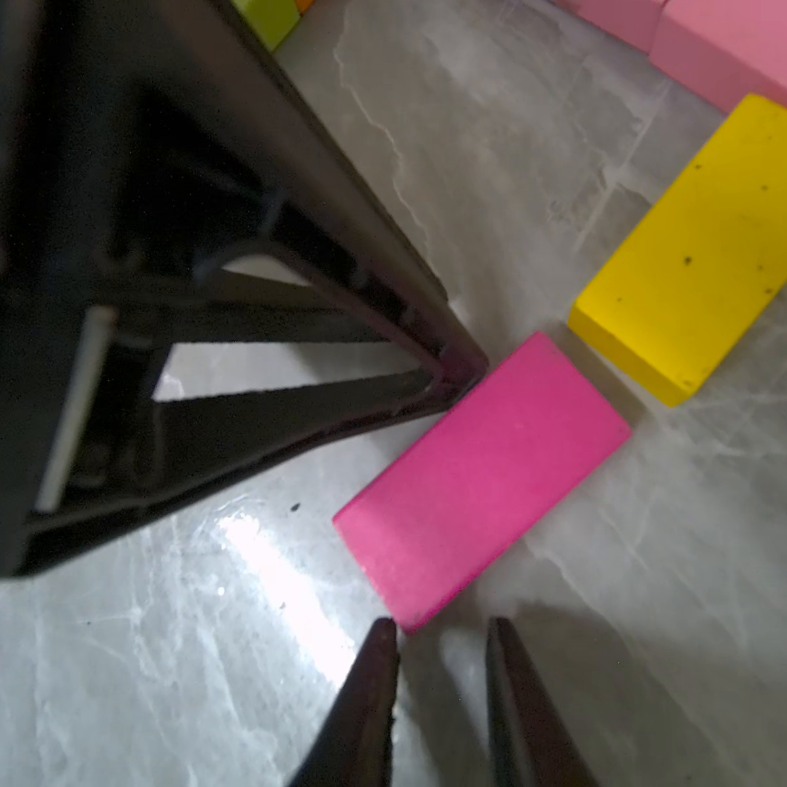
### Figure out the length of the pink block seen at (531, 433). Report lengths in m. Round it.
0.06 metres

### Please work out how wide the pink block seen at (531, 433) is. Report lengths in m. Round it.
0.03 metres

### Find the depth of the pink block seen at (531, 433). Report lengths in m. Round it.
0.09 metres

